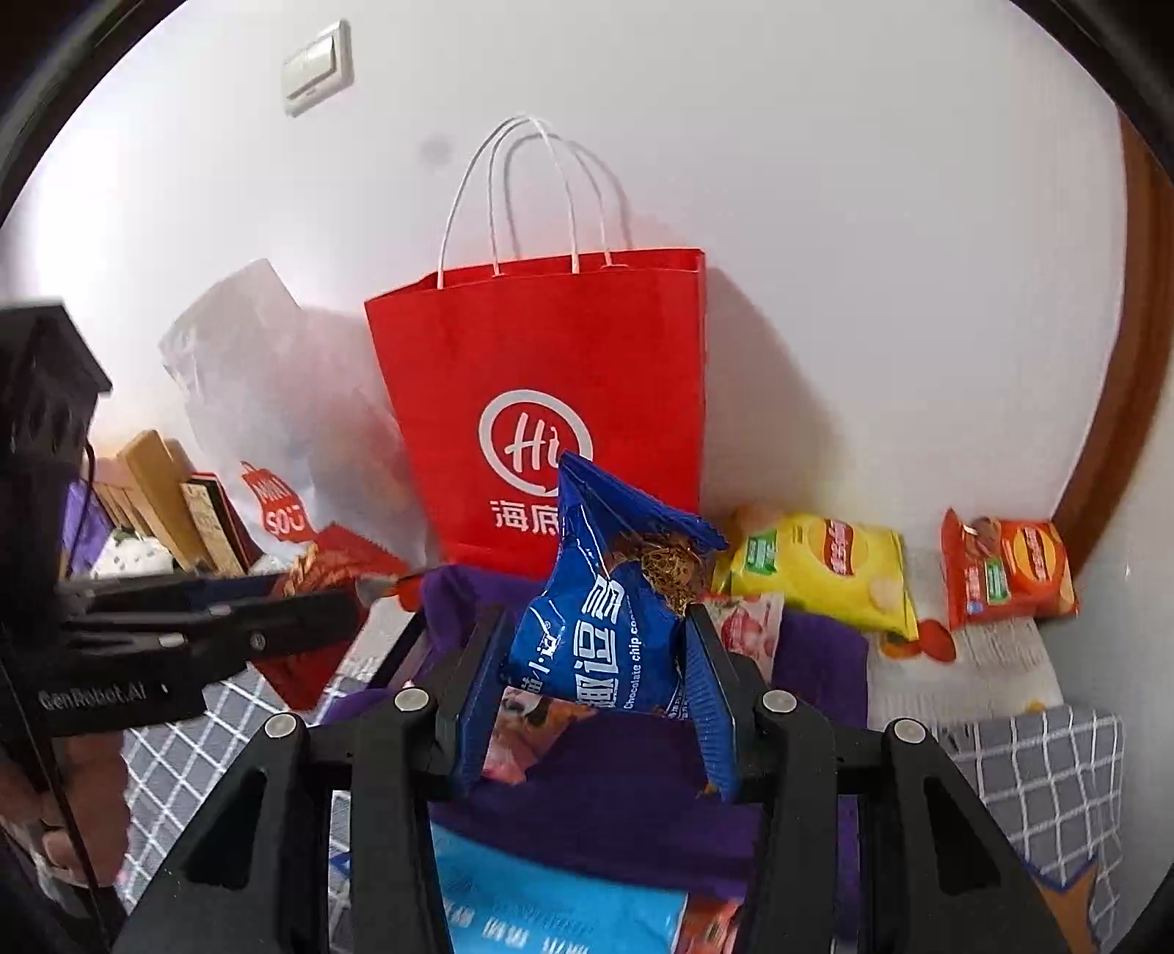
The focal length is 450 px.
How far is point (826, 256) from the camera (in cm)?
27.4
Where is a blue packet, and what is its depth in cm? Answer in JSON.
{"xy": [601, 637], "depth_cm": 10.1}
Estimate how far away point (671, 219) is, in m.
0.285
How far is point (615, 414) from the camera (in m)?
0.278
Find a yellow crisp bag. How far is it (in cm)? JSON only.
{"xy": [845, 571], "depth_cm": 33.8}
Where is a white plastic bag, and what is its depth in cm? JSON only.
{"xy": [283, 389], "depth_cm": 29.0}
